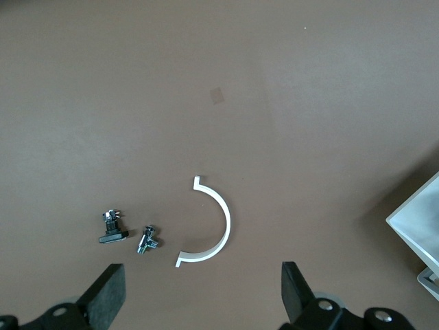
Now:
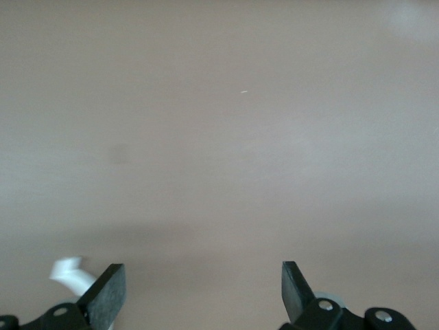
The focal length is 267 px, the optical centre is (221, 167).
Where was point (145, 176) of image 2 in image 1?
[242, 109]
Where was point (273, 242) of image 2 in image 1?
[346, 142]
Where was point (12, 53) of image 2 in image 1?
[123, 33]
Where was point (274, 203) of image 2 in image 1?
[343, 112]
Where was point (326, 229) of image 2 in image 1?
[386, 125]
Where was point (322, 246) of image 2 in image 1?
[385, 139]
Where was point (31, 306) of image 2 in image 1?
[181, 213]
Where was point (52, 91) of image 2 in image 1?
[159, 57]
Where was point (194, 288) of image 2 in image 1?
[291, 184]
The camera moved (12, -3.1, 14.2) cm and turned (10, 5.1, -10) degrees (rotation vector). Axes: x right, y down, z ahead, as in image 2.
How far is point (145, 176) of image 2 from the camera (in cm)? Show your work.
In image 1: (242, 109)
Lens distortion: small
With the camera's turn undone = (242, 109) rotated by (-10, -5.1, 10) degrees = (224, 159)
Disparity in x = 224 - 145 = 79 px
Pixels from centre = 224 - 221 = 3 px
Depth = (focal length · move right - pixels from centre · move ahead) / disparity = (267 · 12 - 3 · 14.2) / 79 = (3204 - 42.6) / 79 = 3161.4 / 79 = 40.0 cm
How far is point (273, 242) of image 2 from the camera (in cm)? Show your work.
In image 1: (346, 142)
Lens distortion: small
With the camera's turn undone = (346, 142) rotated by (-10, -5.1, 10) degrees = (317, 208)
Disparity in x = 317 - 273 = 44 px
Pixels from centre = 317 - 221 = 96 px
Depth = (focal length · move right - pixels from centre · move ahead) / disparity = (267 · 12 - 96 · 14.2) / 44 = (3204 - 1363.2) / 44 = 1840.8 / 44 = 41.8 cm
